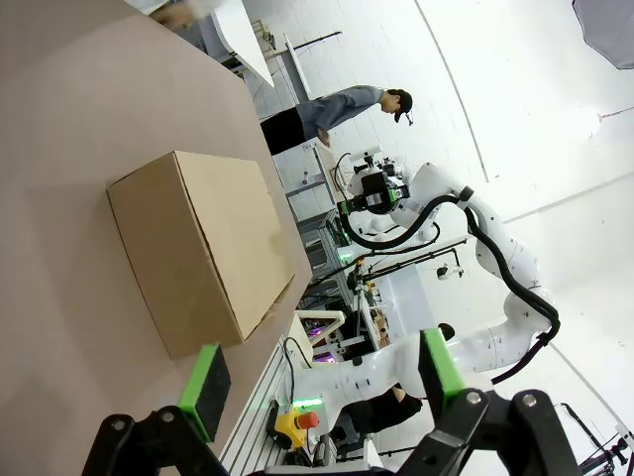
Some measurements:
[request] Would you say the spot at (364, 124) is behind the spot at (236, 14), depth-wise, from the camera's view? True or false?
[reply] True
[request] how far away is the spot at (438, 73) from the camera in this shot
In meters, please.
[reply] 3.68 m
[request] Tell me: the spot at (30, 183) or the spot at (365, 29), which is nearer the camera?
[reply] The spot at (30, 183)
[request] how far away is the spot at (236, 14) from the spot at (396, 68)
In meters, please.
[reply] 3.13 m
